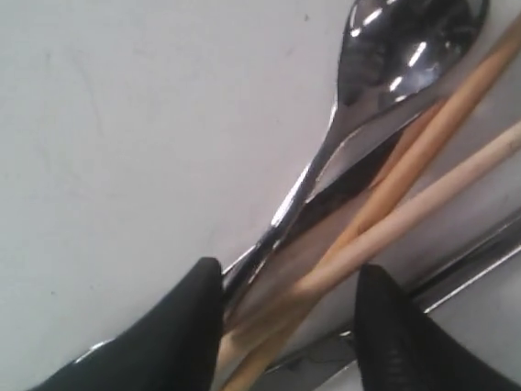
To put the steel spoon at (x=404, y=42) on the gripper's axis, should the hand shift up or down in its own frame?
up
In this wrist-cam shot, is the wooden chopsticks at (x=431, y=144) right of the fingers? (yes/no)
Yes
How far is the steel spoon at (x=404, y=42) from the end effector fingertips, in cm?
8
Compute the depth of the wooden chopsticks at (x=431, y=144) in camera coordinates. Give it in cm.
11
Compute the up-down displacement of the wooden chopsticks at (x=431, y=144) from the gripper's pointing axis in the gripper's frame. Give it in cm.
up 4
